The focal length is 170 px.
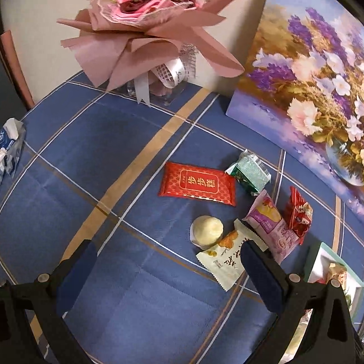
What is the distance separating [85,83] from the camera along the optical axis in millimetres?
381

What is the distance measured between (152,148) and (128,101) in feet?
0.51

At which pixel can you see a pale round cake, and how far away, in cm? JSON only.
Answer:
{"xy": [207, 232], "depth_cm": 20.5}

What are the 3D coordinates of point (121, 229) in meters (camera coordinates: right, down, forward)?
(-0.083, 0.066, 0.221)

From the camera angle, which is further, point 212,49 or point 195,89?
point 195,89

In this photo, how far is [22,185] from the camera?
0.22 meters

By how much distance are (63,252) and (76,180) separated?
119 mm

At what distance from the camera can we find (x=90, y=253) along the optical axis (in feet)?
0.28

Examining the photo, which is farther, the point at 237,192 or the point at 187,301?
the point at 237,192

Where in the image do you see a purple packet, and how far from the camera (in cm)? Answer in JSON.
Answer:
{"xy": [272, 224], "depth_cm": 21.6}

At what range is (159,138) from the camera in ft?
1.00

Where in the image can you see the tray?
(314,260)

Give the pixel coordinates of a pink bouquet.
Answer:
(146, 36)

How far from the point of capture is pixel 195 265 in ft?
0.70

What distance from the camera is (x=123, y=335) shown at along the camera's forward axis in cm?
15.0

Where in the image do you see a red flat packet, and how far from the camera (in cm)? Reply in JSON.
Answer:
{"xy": [198, 184], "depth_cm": 25.8}

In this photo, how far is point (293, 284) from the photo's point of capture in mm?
59

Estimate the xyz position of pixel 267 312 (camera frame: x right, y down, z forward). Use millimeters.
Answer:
(139, 197, 184)

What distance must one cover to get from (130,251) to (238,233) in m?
0.15

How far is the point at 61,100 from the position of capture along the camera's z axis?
34.0cm

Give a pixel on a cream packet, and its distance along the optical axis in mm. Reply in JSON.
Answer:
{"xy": [227, 259], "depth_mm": 205}

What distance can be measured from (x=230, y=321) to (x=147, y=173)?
0.857ft

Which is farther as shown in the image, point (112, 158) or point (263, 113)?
point (263, 113)
